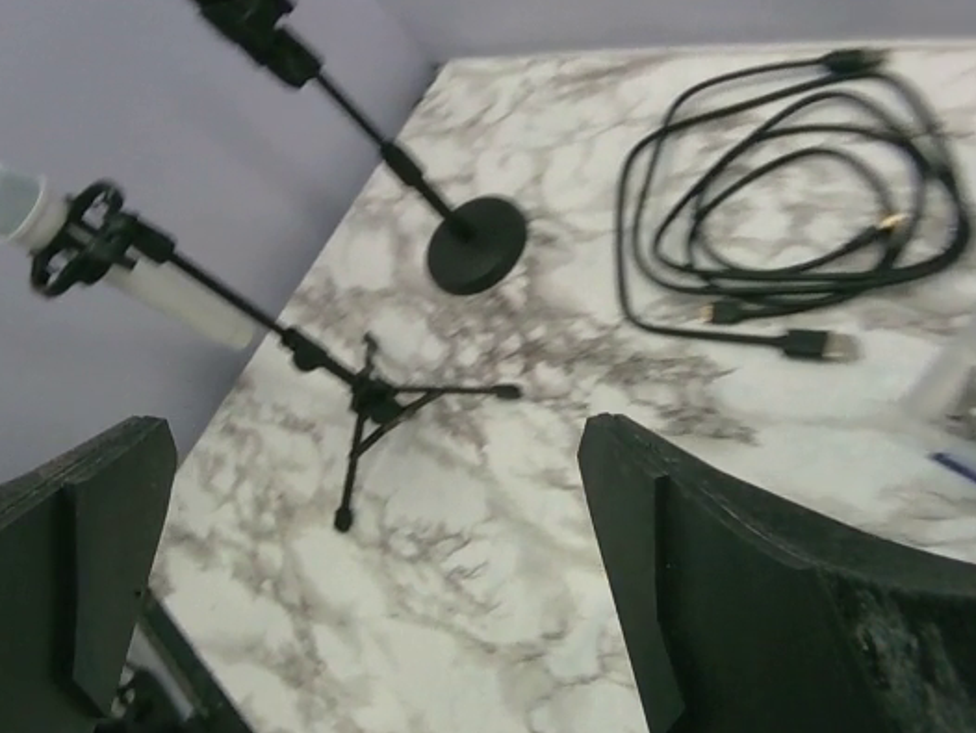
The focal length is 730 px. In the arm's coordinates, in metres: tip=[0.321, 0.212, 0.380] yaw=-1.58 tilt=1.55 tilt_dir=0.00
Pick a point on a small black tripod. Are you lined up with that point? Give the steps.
Small black tripod: at (97, 240)
Going straight down, the gripper lands at: (785, 723)
Offset right in the picture ≈ -0.266 m
Offset up in the picture ≈ 0.263 m
Picture right, in the arm's axes = (cos(yaw), sin(yaw)) = (cos(-1.58), sin(-1.58)) = (-0.009, -1.000)
Picture up, in the arm's axes = (-sin(yaw), cos(yaw)) = (1.000, -0.009)
Move = offset right * picture right + offset up * picture up = -0.266 * (-0.009, -1.000) + 0.263 * (1.000, -0.009) = (0.265, 0.264) m
Goal = tip + move = (0.321, 0.212) + (0.265, 0.264) = (0.586, 0.476) m
Length of the move = sqrt(0.265^2 + 0.264^2) = 0.374 m
Lined up (within 0.02 m)? 0.374 >= 0.02, so no
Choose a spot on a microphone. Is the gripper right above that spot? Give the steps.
Microphone: at (15, 203)
Going straight down, the gripper lands at: (785, 723)
Offset right in the picture ≈ -0.303 m
Offset up in the picture ≈ 0.283 m
Picture right, in the arm's axes = (cos(yaw), sin(yaw)) = (cos(-1.58), sin(-1.58)) = (-0.009, -1.000)
Picture up, in the arm's axes = (-sin(yaw), cos(yaw)) = (1.000, -0.009)
Move = offset right * picture right + offset up * picture up = -0.303 * (-0.009, -1.000) + 0.283 * (1.000, -0.009) = (0.286, 0.300) m
Goal = tip + move = (0.321, 0.212) + (0.286, 0.300) = (0.607, 0.512) m
Length of the move = sqrt(0.286^2 + 0.300^2) = 0.414 m
Lined up (within 0.02 m)? 0.414 >= 0.02, so no
